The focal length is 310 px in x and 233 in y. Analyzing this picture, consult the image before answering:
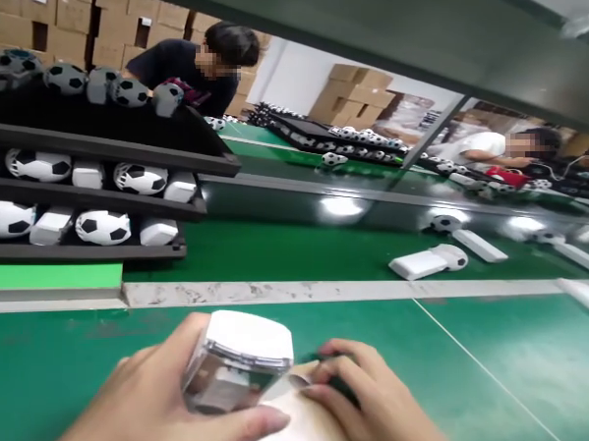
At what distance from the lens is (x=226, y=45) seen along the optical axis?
934 mm

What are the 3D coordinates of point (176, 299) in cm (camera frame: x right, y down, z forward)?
(-14.1, 12.4, 36.3)

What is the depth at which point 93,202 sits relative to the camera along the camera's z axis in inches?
11.62

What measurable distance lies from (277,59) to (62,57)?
146.49 inches

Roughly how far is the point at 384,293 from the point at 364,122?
6.42 meters

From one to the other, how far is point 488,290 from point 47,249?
0.73 m

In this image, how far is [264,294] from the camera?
0.43 metres

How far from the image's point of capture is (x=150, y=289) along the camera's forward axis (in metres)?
0.36

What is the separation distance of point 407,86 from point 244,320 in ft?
25.21

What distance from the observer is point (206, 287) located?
0.39 m

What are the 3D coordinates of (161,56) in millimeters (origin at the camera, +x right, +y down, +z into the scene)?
(-516, -859, 1016)

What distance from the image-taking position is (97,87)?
15.58 inches

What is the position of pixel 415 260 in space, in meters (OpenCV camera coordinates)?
(0.205, 0.089, 0.627)

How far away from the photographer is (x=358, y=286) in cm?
52.6

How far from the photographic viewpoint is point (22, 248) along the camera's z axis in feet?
0.91

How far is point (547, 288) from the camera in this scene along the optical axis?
0.78 m

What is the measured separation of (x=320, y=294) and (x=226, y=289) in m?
0.14
